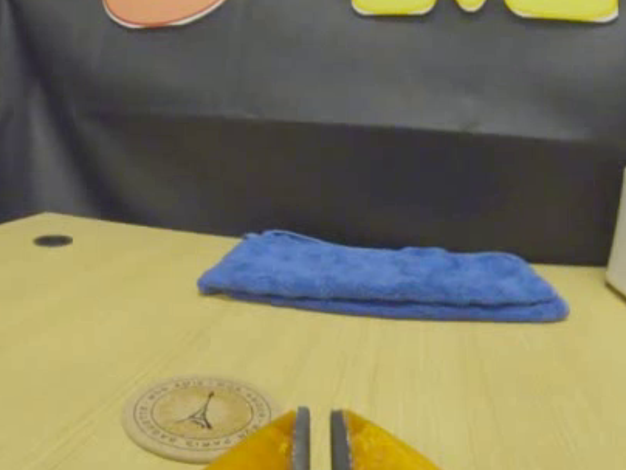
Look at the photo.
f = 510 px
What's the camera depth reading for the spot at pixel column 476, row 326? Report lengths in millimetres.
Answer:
434
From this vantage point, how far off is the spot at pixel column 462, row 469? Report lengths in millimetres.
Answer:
233
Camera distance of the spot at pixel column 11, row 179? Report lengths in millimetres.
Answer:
816
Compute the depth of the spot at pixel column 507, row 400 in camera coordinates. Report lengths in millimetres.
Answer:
304
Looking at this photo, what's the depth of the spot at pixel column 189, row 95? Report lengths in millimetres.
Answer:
690
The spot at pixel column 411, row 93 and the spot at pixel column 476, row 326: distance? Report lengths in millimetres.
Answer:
341
